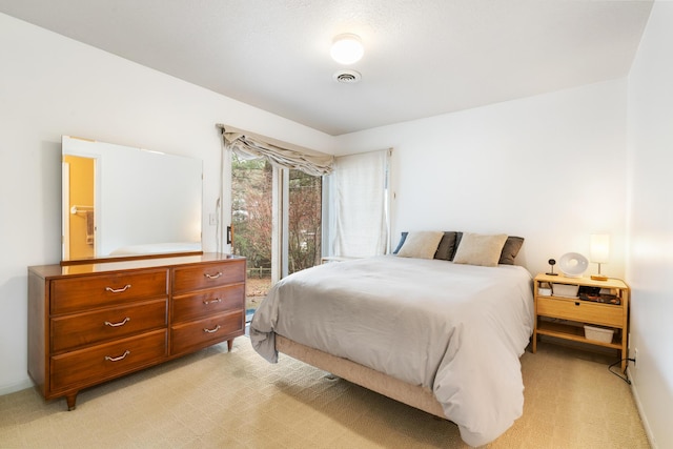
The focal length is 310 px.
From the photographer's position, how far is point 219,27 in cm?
206

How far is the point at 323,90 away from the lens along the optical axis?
10.0ft

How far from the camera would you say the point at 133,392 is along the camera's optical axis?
2.04 metres

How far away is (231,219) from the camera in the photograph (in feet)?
10.9

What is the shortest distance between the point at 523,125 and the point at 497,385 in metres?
2.74

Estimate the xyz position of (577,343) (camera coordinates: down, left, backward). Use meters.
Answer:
(1.10, -2.22, -2.87)

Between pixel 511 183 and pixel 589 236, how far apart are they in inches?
32.6

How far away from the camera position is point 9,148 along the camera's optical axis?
2002mm

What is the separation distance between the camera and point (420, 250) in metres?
3.38

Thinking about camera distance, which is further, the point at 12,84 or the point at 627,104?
the point at 627,104

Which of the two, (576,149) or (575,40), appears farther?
(576,149)

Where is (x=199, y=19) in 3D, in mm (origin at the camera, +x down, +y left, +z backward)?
(-1306, 874, -1981)

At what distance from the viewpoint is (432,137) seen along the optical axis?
12.4ft

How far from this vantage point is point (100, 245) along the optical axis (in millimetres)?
2367

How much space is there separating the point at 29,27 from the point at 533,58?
3.56 meters

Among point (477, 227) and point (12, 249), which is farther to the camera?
point (477, 227)

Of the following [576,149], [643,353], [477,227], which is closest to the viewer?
[643,353]

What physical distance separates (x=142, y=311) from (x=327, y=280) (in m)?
1.28

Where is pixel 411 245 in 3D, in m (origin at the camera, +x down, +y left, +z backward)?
(0.23, -0.84, -3.47)

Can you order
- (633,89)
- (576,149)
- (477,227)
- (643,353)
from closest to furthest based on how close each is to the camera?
(643,353) → (633,89) → (576,149) → (477,227)

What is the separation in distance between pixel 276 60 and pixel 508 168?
253cm

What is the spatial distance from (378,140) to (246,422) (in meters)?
3.57

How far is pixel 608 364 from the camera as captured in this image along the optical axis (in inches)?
98.3
